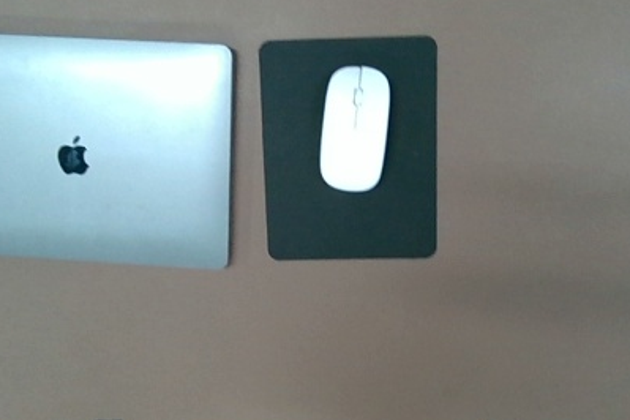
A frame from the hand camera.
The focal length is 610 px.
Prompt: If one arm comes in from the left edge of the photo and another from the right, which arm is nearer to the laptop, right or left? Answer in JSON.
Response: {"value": "left"}

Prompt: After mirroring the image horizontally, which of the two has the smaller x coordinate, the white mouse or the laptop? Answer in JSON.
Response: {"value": "the white mouse"}

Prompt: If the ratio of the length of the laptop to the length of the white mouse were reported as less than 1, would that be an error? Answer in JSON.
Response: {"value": "yes"}

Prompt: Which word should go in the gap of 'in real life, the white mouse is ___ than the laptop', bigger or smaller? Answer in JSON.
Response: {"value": "smaller"}

